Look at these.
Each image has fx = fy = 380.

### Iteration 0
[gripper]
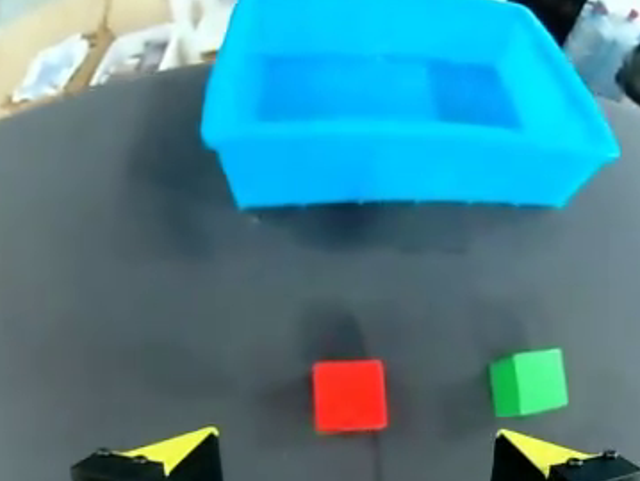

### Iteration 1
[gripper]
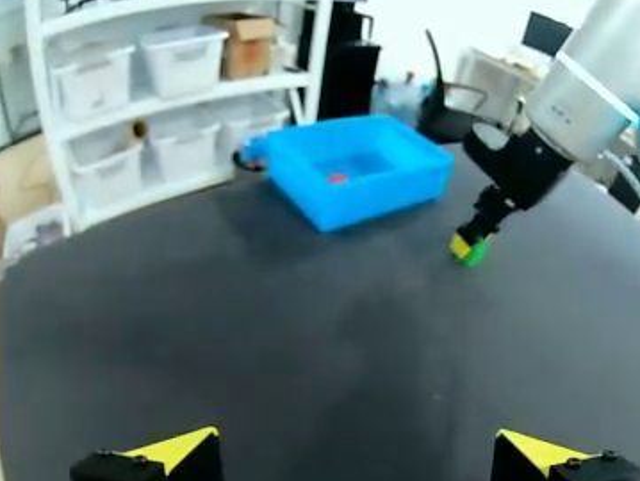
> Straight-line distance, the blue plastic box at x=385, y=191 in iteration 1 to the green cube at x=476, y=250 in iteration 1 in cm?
14.0 centimetres
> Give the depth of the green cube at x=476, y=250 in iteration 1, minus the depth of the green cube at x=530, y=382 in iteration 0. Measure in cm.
29.4 centimetres
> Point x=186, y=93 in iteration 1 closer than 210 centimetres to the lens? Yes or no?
yes
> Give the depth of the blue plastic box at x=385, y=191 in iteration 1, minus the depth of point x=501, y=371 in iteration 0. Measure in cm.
32.2 centimetres
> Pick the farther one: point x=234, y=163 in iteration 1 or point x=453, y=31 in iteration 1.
point x=453, y=31 in iteration 1
